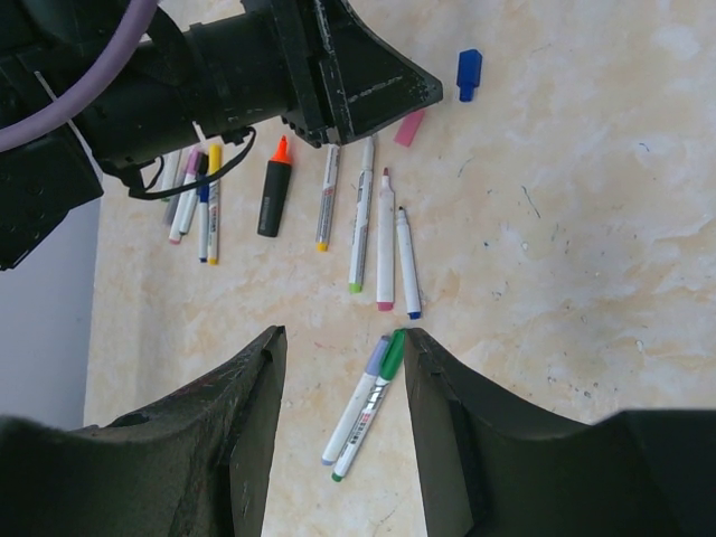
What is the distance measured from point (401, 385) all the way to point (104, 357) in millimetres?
567

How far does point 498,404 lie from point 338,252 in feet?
1.000

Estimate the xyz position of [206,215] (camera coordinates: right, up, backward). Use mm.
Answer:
(-178, 67, -514)

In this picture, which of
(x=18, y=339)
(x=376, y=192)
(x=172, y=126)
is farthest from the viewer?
(x=18, y=339)

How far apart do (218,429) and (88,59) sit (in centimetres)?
19.9

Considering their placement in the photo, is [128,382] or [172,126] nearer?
[172,126]

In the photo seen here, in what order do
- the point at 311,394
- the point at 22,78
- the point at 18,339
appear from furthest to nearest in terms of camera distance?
the point at 18,339 → the point at 311,394 → the point at 22,78

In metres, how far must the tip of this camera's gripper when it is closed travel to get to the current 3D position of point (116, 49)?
0.139

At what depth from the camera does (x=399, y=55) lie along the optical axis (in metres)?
0.265

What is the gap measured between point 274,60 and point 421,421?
0.201 metres

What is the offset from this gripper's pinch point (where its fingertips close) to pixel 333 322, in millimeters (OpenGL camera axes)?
(-17, -23, -229)

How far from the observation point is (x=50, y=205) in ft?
0.680

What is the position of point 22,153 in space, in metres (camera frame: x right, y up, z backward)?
(-0.146, 0.052, -0.189)

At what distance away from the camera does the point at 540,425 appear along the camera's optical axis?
6.7cm

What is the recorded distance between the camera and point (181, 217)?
54.4 cm

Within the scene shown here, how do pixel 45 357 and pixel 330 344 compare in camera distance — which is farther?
pixel 45 357

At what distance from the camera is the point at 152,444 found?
0.047 m

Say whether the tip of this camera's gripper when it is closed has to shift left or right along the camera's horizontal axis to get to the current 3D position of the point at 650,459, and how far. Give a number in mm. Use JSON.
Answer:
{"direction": "right", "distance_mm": 27}

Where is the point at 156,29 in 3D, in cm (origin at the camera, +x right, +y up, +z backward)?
(-9.5, 11.5, -20.5)

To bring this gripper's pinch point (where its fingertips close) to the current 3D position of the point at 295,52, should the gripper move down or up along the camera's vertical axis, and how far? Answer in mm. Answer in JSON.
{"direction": "up", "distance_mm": 133}

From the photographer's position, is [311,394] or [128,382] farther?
[128,382]

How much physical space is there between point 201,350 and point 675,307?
45.3cm

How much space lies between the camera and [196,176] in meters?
0.530

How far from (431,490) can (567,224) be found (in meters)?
0.210

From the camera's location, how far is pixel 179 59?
21.4 centimetres

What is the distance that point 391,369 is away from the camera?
12.80 inches

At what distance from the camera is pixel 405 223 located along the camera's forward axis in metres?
0.332
